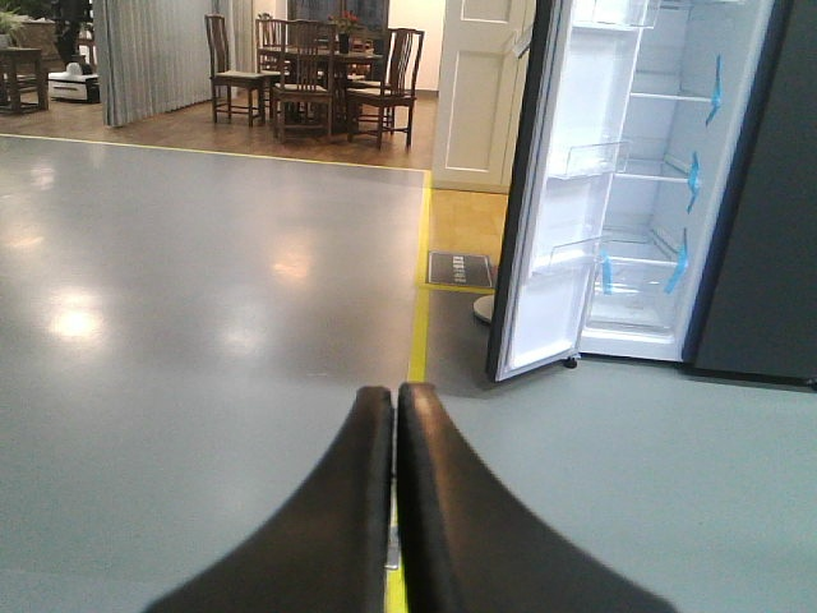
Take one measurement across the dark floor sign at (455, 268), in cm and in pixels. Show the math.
Actual size ≈ 27.6 cm
Opposite edges: (428, 267), (489, 271)
Size in the image = √((489 - 428)² + (271 - 267)²) = 61 px
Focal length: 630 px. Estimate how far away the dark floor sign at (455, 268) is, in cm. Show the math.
Depth = focal length · actual size / size in the image = 630 · 27.6 / 61 = 285.0 cm
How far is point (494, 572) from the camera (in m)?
0.06
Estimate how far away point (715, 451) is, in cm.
168.2
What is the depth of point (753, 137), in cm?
178.3
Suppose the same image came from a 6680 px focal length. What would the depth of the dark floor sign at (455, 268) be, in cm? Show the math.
Depth = focal length · actual size / size in the image = 6680 · 27.6 / 61 = 3022.4 cm
